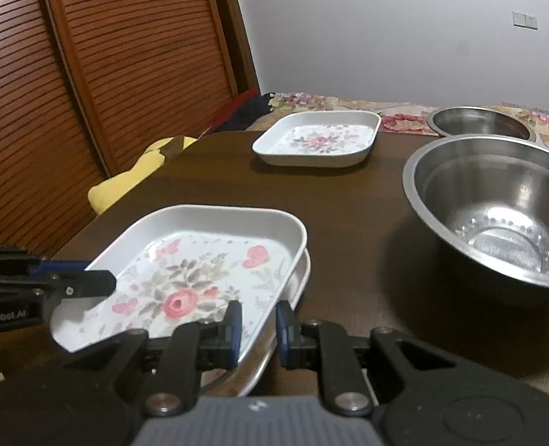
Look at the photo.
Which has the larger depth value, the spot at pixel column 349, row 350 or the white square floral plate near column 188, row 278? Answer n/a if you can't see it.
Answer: the white square floral plate near column 188, row 278
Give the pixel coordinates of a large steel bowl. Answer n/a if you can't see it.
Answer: column 510, row 217
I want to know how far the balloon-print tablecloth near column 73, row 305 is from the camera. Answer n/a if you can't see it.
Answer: n/a
